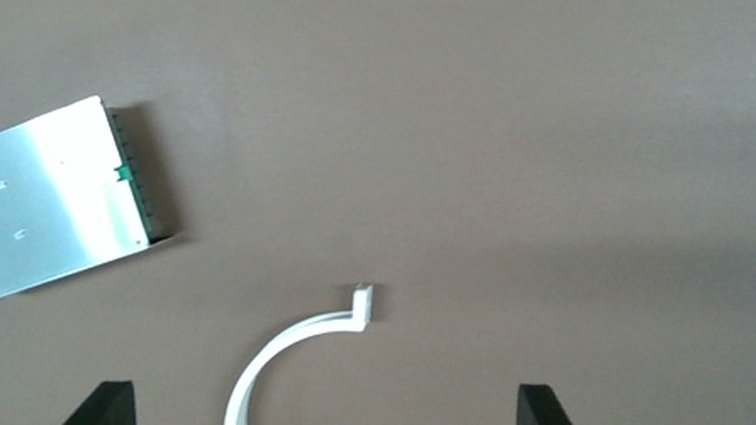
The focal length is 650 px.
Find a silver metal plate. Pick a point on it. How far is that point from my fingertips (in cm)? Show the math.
Where the fingertips would meet: pixel (325, 419), depth ≈ 16.4 cm
Silver metal plate: pixel (35, 201), depth ≈ 40.3 cm
Forward = object depth - fingertip depth = 40.3 - 16.4 = 23.9 cm
Right of the fingertips ≈ -19.6 cm
Down from the fingertips ≈ -4.5 cm
Straight-line distance = √(forward² + right² + down²) = √(23.9² + (-19.6)² + (-4.5)²) = 31.2 cm
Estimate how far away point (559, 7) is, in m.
0.392
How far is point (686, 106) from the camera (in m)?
0.388
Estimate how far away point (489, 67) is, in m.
0.400
